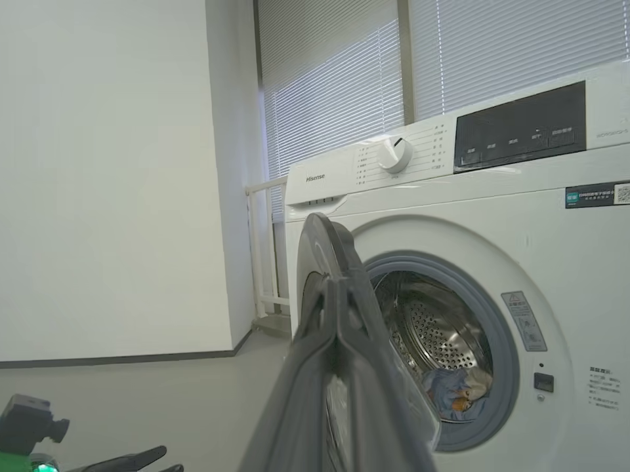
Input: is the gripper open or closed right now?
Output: it looks closed
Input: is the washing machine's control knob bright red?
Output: no, the knob is white
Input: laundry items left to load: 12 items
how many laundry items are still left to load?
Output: there are 12 items left to load.
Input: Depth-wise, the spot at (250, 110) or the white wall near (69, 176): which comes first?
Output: white wall near (69, 176)
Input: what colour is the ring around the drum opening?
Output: grey
